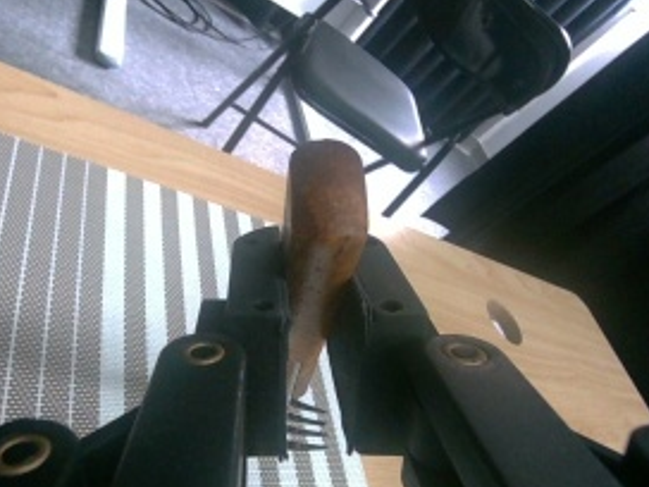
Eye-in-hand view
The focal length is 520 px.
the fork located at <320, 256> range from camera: 8.3cm
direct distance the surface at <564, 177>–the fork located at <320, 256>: 161.4cm
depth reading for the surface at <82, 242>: 24.7cm
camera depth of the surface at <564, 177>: 154.5cm
